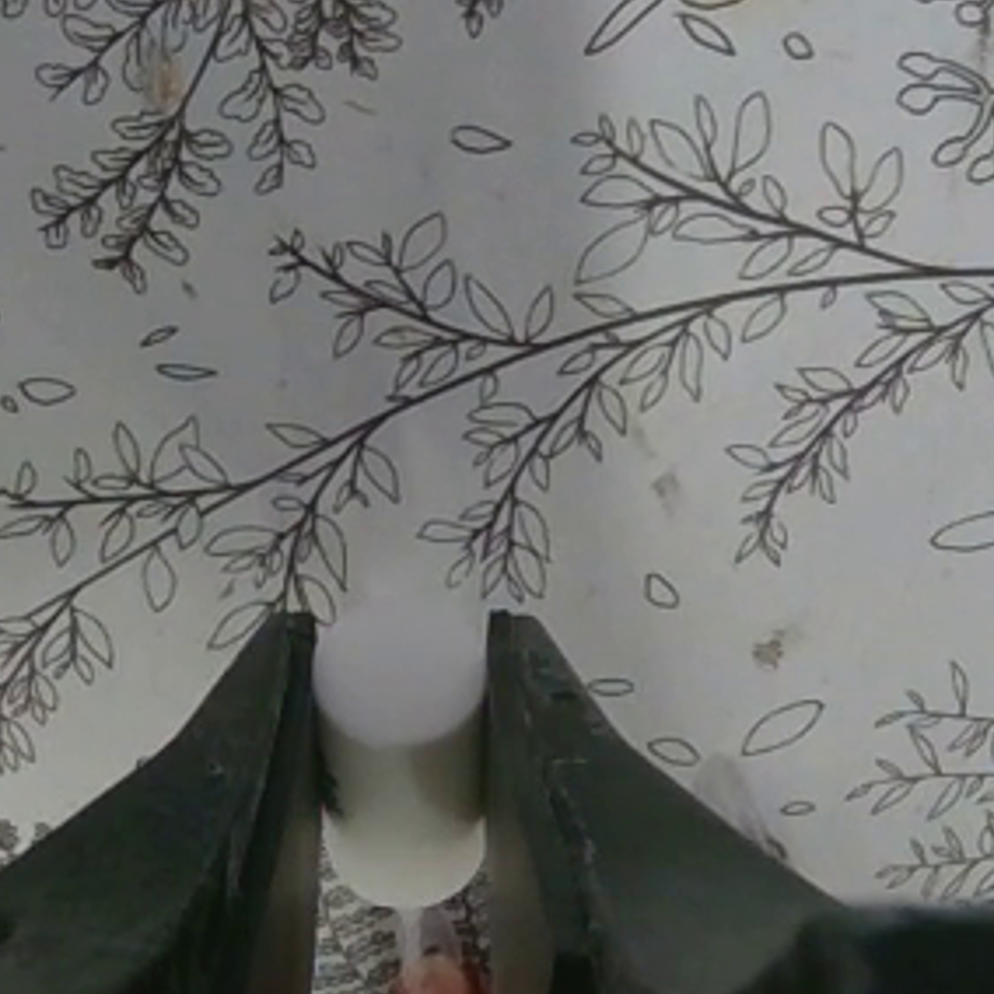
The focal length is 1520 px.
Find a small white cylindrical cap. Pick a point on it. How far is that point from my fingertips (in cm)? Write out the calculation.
Where the fingertips would meet: at (401, 652), depth ≈ 14.9 cm
Small white cylindrical cap: at (400, 656), depth ≈ 13.0 cm
Forward = object depth − fingertip depth = 13.0 − 14.9 = -1.9 cm
Right of the fingertips ≈ 0.0 cm
Down from the fingertips ≈ -0.2 cm
Distance = √(forward² + right² + down²) = √((-1.9)² + 0.0² + (-0.2)²) = 1.9 cm
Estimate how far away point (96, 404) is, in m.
0.154
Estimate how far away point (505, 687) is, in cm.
11.9
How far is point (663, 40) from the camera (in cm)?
14.5
